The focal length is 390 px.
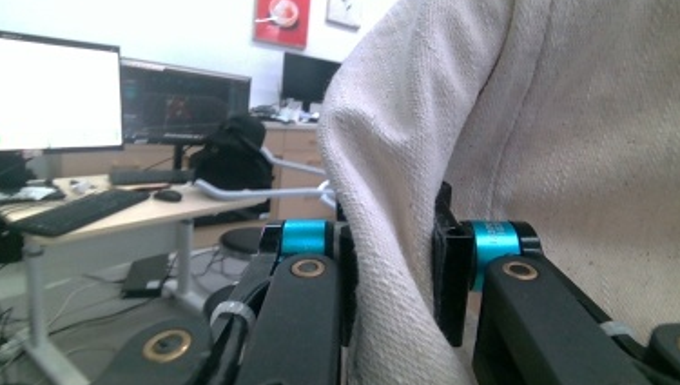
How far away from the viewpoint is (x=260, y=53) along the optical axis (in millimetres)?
2973

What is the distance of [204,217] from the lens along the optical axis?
8.129 ft

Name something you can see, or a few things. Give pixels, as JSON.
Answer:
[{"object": "cloth", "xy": [546, 155]}]

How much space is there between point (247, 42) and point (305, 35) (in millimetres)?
530

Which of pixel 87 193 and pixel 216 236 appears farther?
pixel 216 236

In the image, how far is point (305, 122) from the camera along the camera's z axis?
9.601 ft

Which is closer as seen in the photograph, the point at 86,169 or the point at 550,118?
the point at 550,118

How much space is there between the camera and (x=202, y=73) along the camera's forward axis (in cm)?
163.2

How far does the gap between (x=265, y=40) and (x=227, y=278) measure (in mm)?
1799

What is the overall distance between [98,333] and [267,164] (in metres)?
0.997

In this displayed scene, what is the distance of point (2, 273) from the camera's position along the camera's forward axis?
199.4 centimetres

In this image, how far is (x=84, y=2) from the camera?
217.6cm

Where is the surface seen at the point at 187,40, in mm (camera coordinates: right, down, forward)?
(-1004, -998, 2593)

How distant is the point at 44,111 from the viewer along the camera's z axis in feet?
4.038

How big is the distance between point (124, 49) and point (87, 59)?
1258mm

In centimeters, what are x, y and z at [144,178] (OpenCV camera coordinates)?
(-77.6, -5.4, 157.0)

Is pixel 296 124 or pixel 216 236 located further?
pixel 296 124

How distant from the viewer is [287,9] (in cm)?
301.5
